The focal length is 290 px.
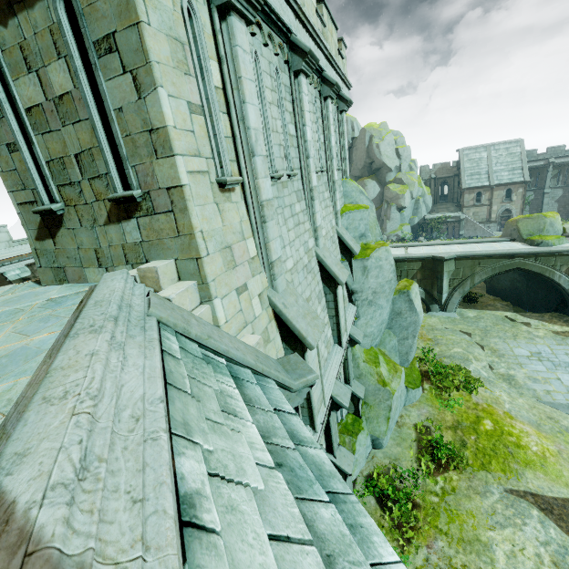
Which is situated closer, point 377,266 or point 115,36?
point 115,36

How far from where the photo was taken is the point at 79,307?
306 centimetres

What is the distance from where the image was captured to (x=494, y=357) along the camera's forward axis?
57.5 feet

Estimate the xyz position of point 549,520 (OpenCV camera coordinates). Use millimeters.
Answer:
(8405, 7483, 9104)

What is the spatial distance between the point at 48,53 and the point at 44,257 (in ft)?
10.0

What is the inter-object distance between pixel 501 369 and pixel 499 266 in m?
7.87

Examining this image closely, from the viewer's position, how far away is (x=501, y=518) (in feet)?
30.4

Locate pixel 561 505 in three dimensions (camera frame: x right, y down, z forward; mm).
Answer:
(9181, 7340, 9520)

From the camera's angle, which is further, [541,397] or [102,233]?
[541,397]

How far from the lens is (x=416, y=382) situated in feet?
46.0

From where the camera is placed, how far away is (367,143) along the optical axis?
5002 centimetres

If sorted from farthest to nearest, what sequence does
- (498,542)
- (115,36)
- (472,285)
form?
(472,285)
(498,542)
(115,36)

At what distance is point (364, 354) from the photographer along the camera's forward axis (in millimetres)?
12657

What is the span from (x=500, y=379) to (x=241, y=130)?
18.4m

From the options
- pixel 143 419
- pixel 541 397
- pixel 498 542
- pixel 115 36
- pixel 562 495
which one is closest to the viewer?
pixel 143 419

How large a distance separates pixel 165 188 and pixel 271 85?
13.1 feet

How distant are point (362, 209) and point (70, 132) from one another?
10.5 meters

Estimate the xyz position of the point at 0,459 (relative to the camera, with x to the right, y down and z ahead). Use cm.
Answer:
(-106, 65, 109)

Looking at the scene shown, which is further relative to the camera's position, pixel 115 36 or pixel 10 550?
pixel 115 36

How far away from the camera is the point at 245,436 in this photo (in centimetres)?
218

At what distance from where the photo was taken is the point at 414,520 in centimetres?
966

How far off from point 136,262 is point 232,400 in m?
2.84

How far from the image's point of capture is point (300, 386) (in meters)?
4.00
